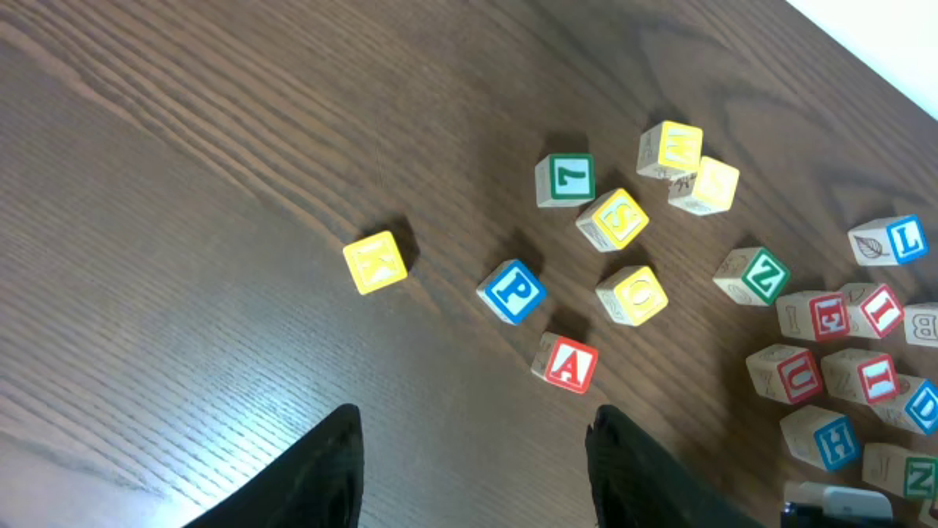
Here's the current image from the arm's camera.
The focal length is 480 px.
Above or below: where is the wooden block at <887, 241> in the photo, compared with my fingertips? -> above
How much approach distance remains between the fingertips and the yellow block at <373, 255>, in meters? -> 0.184 m
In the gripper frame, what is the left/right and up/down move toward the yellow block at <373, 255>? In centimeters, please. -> left 5.8 cm, down 4.7 cm
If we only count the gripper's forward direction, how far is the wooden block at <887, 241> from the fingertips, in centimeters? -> 24.6 cm
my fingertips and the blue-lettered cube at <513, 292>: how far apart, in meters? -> 0.202 m
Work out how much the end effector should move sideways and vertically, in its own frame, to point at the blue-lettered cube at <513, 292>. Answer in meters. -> right 0.026 m, down 0.073 m
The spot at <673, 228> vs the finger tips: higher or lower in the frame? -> higher
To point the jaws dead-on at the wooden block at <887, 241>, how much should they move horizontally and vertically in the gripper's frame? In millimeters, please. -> right 303 mm, down 64 mm
